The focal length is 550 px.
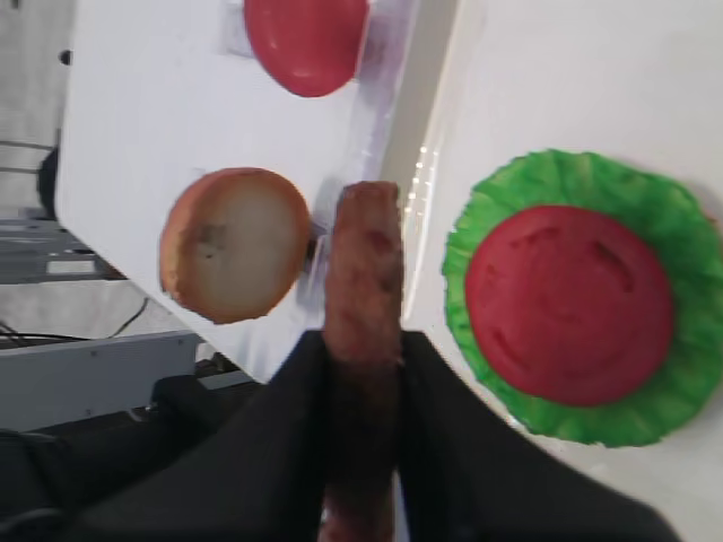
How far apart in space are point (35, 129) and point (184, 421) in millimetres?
2990

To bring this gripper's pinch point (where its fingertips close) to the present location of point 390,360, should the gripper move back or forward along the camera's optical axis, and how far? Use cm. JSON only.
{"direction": "back", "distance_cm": 2.2}

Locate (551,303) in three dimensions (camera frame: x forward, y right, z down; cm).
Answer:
(22.3, 7.6, 2.0)

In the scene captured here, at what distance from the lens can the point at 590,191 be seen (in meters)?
0.224

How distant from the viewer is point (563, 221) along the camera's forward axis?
0.221 metres

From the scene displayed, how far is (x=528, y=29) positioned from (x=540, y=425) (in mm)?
181

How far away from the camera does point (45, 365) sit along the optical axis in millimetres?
804

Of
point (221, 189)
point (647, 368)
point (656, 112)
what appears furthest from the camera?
point (221, 189)

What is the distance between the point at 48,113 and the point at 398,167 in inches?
119.00

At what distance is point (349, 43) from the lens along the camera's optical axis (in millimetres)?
295

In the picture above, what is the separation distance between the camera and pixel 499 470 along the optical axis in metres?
0.067

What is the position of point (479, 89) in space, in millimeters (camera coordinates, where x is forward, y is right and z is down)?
(281, 58, -83)

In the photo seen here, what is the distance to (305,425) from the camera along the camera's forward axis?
0.080m

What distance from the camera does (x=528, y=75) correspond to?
0.264 meters

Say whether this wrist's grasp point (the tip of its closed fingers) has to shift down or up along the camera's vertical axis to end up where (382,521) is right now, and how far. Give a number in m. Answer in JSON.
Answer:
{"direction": "down", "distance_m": 0.025}

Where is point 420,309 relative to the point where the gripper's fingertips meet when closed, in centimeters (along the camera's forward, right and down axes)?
(18.3, 3.2, 0.6)

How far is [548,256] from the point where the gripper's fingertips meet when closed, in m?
0.129

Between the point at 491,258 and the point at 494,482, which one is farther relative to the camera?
the point at 491,258

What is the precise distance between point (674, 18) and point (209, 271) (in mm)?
244

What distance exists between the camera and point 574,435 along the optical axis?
8.69 inches

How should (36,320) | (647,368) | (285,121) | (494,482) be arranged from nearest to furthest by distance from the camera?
(494,482)
(647,368)
(285,121)
(36,320)

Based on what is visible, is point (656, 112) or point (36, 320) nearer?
point (656, 112)

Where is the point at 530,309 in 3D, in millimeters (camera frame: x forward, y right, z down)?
(229, 69, 23)

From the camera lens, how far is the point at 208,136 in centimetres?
43.0

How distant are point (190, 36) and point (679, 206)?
0.381 meters

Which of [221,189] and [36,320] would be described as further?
[36,320]
